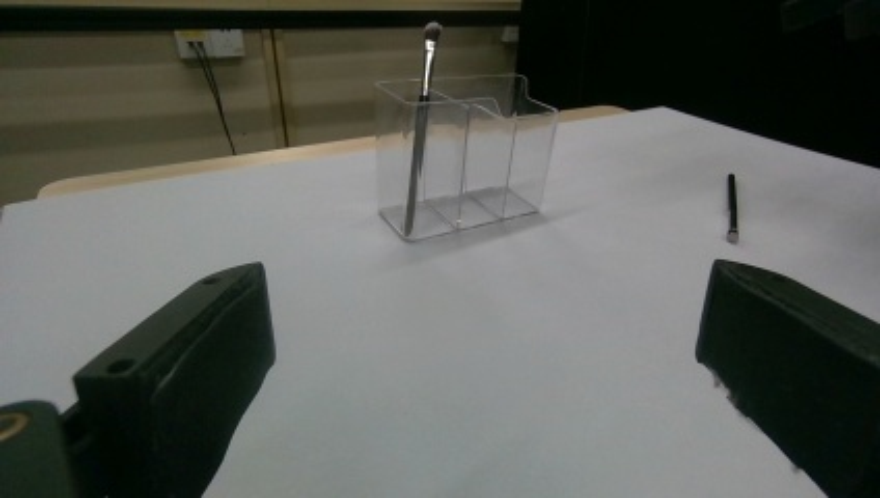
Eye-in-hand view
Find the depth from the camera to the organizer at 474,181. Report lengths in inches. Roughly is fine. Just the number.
13

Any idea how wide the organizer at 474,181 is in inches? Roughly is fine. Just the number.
5

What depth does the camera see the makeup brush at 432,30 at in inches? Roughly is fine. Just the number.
13

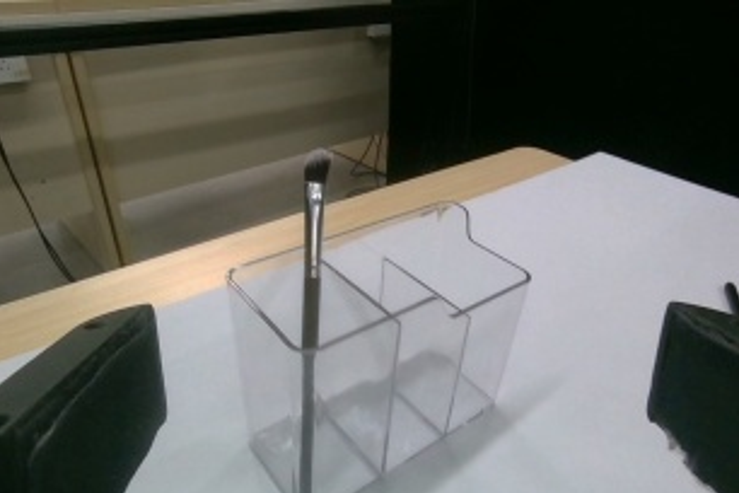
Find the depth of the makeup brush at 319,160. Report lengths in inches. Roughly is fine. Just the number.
9

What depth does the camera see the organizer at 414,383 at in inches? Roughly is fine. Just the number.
9

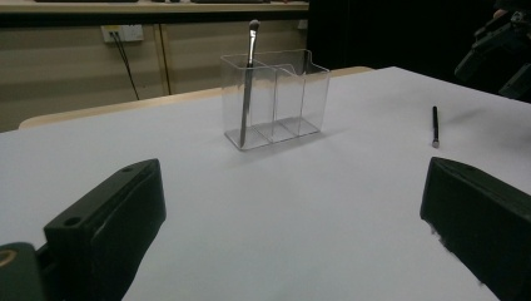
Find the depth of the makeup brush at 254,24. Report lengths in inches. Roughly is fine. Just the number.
13

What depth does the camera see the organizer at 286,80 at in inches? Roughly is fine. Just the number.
12

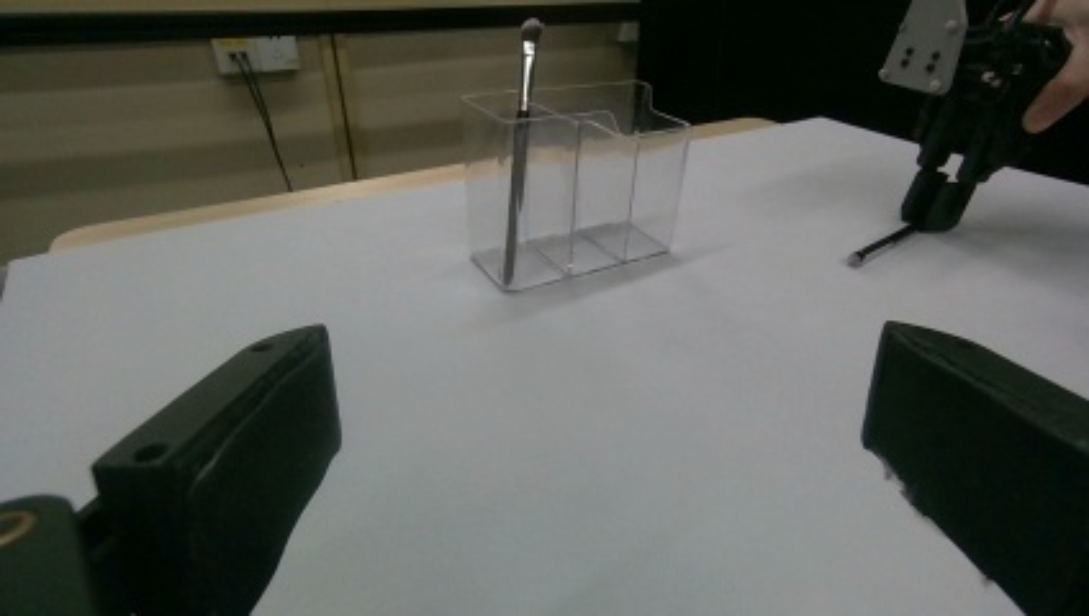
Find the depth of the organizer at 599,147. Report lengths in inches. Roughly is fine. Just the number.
12

